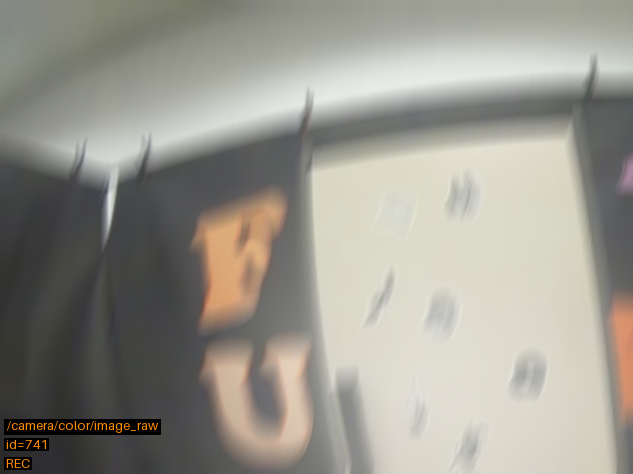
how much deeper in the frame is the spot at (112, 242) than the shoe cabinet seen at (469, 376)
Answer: About 0.93 meters.
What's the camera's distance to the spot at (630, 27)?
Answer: About 1.46 meters.
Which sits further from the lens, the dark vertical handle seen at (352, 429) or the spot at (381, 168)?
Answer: The spot at (381, 168).
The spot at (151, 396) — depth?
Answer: About 1.28 meters.
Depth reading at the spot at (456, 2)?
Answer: About 1.67 meters.
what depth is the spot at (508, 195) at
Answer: About 0.58 meters.
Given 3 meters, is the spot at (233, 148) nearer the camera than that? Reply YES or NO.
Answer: YES.
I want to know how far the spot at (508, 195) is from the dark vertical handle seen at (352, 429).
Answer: About 0.38 meters.
